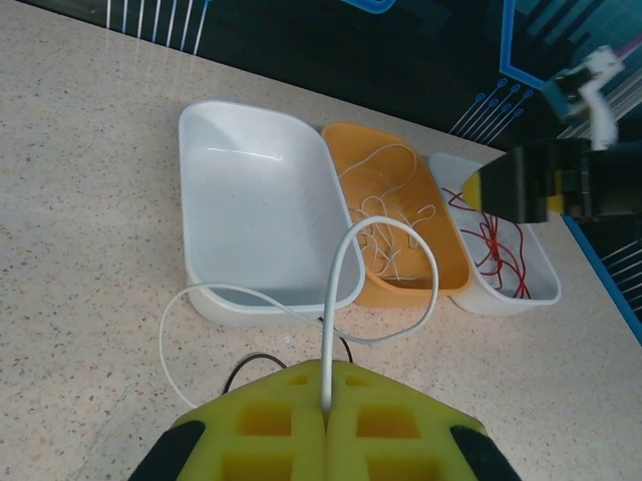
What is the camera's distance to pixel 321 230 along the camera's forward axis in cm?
42.9

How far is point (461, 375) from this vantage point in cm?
44.0

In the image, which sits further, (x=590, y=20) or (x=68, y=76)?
(x=590, y=20)

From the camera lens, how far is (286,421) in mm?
70

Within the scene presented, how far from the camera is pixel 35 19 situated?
0.453 meters

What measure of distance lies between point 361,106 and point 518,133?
37.3 cm

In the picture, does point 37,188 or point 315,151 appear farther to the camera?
point 315,151

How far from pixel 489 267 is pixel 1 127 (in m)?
0.602

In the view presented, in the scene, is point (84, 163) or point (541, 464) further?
point (541, 464)

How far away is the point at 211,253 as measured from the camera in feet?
1.248

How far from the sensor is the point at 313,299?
398 mm

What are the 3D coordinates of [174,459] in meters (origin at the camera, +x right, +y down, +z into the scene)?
(-0.020, 0.031, 0.054)

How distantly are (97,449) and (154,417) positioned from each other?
0.039 m

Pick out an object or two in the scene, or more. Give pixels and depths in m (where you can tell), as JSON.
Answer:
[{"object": "thin white cable", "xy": [334, 291]}, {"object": "empty white plastic tub", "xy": [260, 199], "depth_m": 0.446}, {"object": "small white end tub", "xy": [522, 301], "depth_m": 0.458}]

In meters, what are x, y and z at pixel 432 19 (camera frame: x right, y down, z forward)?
(0.168, -0.331, 0.580)

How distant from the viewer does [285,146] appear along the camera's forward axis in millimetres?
473

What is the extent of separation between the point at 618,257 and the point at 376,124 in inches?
21.48

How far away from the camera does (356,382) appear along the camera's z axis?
0.257 feet
